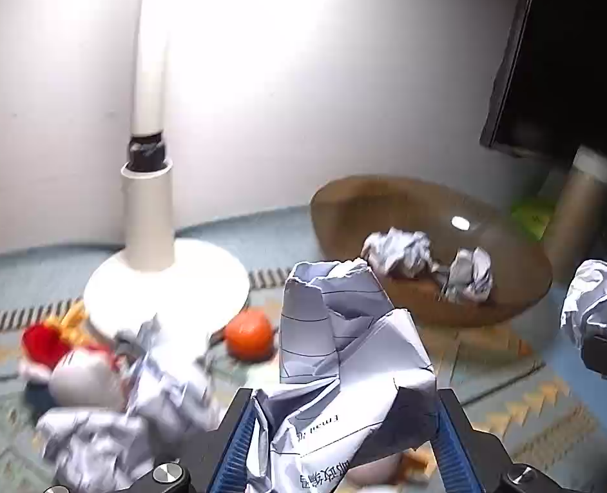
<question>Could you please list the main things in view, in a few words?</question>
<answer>Gripper, crumpled papers, brown bowl, white stand, orange round object, dark screen-like panel</answer>
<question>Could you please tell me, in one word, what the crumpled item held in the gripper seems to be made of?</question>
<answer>Paper</answer>
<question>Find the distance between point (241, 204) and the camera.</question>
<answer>45.2 cm</answer>
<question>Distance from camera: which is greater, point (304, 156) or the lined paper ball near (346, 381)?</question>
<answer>Point (304, 156)</answer>
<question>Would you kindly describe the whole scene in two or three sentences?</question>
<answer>A gripper holds a crumpled piece of printed paper above a table with a patterned blue covering. Behind it, a brown bowl contains more crumpled paper, and a white stand with a round base is to the left. More crumpled paper, a small orange round object and a colourful toy-like item lie on the table.</answer>
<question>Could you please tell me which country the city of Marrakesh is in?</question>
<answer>Morocco</answer>
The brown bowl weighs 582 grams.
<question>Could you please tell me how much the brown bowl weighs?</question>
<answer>582 grams</answer>
